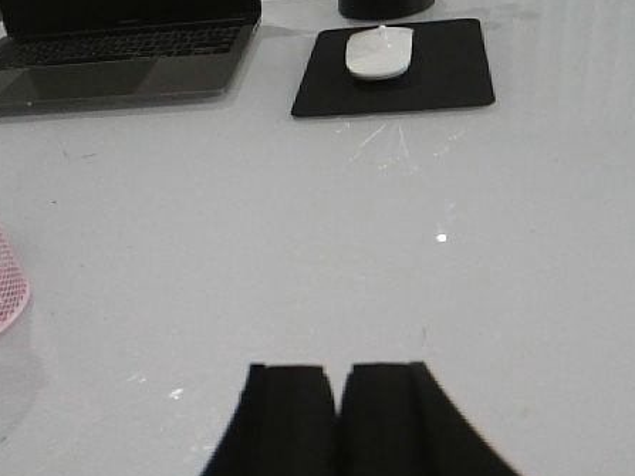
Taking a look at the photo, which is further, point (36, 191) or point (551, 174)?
point (36, 191)

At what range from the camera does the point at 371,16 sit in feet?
2.461

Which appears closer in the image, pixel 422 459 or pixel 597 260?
pixel 422 459

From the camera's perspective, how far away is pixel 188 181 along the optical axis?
50.7 cm

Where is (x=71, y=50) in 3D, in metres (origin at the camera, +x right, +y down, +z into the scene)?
(-0.260, -0.198, 0.745)

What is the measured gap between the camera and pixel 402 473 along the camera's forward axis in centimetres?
8.8

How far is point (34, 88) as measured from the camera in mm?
667

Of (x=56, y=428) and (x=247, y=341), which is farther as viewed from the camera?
(x=247, y=341)

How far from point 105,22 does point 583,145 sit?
0.564 metres

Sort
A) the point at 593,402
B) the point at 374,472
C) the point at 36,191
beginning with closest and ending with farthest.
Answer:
the point at 374,472
the point at 593,402
the point at 36,191

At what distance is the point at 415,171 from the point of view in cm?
48.0

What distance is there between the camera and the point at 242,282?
0.400 metres

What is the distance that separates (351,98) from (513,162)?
0.547 ft

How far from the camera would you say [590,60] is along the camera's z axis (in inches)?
23.46

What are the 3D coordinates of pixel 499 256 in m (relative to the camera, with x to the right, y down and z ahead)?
(0.102, 0.010, 0.391)

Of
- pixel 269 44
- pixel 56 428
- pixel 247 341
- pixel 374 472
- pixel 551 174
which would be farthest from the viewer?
pixel 269 44

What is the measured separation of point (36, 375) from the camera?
14.08 inches

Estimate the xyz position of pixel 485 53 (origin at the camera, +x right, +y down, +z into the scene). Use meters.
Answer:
(0.152, -0.168, 0.634)

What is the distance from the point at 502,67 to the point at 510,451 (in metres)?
0.404

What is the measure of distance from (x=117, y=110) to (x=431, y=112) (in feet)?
0.912

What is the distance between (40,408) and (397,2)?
56.5 cm

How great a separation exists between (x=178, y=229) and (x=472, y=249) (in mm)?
188

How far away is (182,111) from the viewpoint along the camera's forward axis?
0.607 metres
